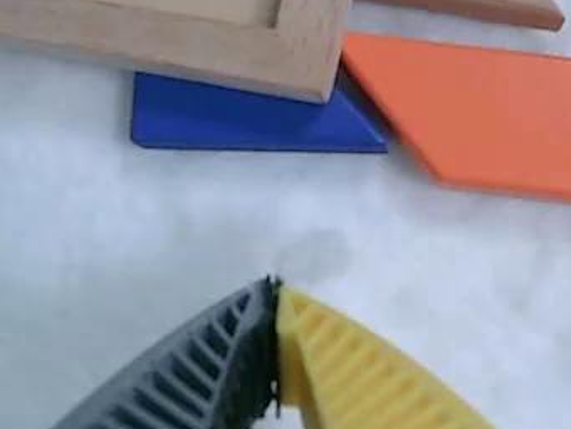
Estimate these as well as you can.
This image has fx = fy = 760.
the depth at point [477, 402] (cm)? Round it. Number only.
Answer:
13
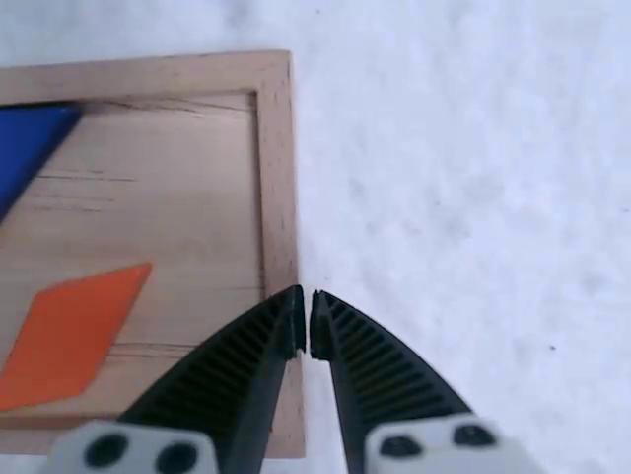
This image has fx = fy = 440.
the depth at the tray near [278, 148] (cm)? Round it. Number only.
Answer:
13
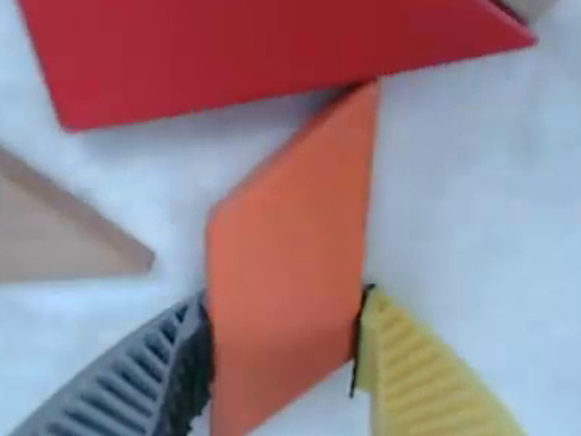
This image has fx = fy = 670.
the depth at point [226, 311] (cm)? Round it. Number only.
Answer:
11
